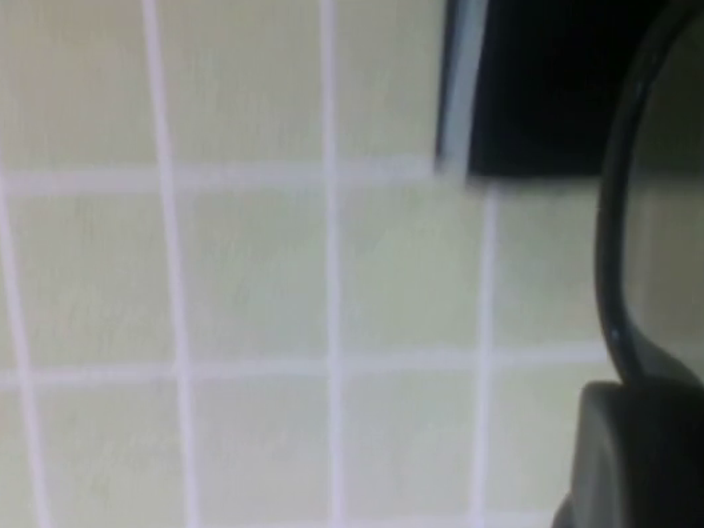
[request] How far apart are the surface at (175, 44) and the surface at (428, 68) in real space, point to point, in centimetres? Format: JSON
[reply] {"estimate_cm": 6.2}
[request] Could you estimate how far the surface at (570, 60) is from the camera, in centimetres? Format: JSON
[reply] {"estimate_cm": 19.1}
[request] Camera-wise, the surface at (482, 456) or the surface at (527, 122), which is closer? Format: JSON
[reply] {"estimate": "surface at (527, 122)"}
